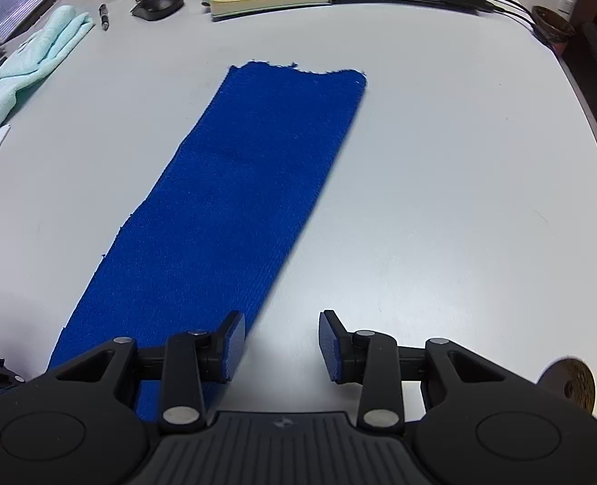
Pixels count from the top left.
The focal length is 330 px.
does the surface at x=194, y=119 sit further than 20 centimetres away from the lens
Answer yes or no.
Yes

Depth to the surface at x=120, y=186, please. Reply in plain English.
The surface at x=120, y=186 is at a depth of 25.6 centimetres.

Work out how far the surface at x=195, y=19 is from the camera's viewpoint. Reply in plain English.
Relative to the camera, the surface at x=195, y=19 sits at a depth of 35.8 centimetres.

Guess how far the surface at x=485, y=323 is from the lens. Reply in plain English.
The surface at x=485, y=323 has a depth from the camera of 18.0 centimetres.

Range to the surface at x=550, y=163? Reply in plain English.
The camera depth at the surface at x=550, y=163 is 21.5 centimetres.

Compute the depth of the surface at x=238, y=9 in camera coordinates. Reply in plain English.
Seen from the camera, the surface at x=238, y=9 lies at a depth of 33.3 centimetres.

Along the viewing direction, how far away is the surface at x=195, y=314? Reply in plain English.
The camera is separated from the surface at x=195, y=314 by 20.4 centimetres.

How far is the surface at x=195, y=19 from the surface at x=120, y=186? Reply in plain English.
The straight-line distance between the surface at x=195, y=19 and the surface at x=120, y=186 is 26.3 centimetres.

